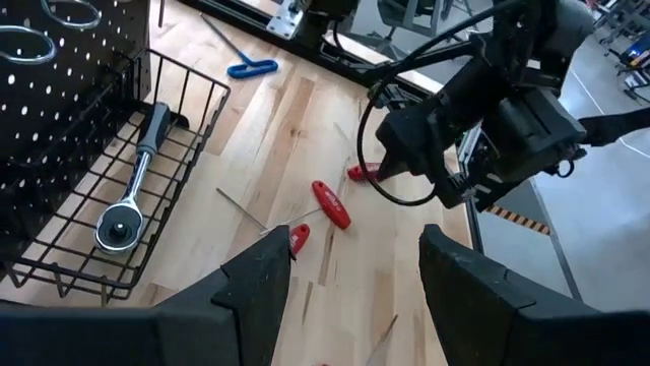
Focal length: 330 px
Starting at the thin metal shaft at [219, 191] in the picture, which horizontal direction leads toward the red handle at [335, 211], left or right? -> Right
To push the thin metal shaft aside, should the gripper travel along the right or left part of the frame? -> Left
